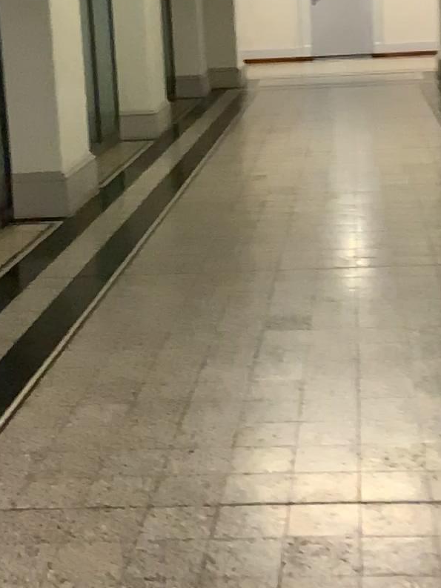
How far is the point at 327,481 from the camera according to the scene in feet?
11.7

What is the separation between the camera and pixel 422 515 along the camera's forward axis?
3.31 m

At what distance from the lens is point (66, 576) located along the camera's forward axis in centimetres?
314

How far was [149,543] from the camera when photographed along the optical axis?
3.28 meters

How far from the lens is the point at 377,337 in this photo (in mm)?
4778

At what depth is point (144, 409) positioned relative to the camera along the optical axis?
420 centimetres
